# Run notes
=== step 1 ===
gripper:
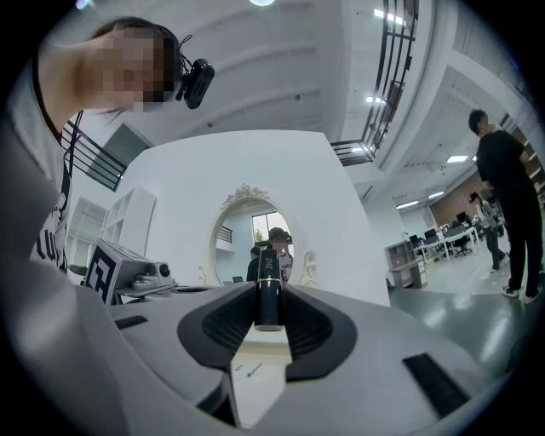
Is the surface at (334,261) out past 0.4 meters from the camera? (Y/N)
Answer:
Y
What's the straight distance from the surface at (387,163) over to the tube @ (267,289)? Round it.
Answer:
3.0 meters
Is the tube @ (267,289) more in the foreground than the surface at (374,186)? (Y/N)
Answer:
Y
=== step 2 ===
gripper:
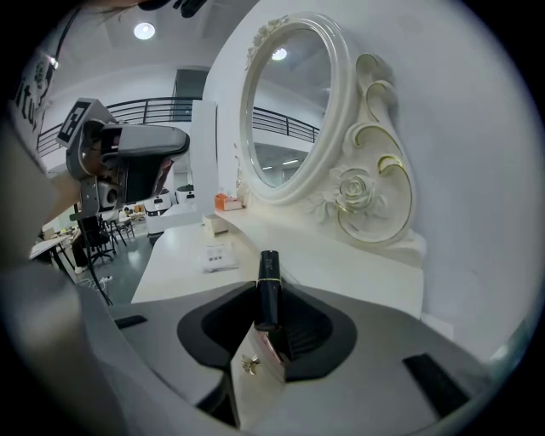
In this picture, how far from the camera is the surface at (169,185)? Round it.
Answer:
2.7 meters
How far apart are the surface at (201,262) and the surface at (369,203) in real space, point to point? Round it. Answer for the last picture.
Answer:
0.4 meters
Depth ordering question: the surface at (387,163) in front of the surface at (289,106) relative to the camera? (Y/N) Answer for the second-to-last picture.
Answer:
Y
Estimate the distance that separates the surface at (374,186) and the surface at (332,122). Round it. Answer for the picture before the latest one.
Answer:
2.5 meters
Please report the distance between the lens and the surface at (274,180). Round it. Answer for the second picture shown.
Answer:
0.4 meters
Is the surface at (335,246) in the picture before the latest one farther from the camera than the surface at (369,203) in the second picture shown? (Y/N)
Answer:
Y
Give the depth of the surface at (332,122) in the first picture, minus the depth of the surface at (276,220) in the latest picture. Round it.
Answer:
2.9 meters
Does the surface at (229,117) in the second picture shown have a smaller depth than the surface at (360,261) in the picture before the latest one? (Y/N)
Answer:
N
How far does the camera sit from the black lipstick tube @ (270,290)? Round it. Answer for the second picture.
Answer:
0.1 meters
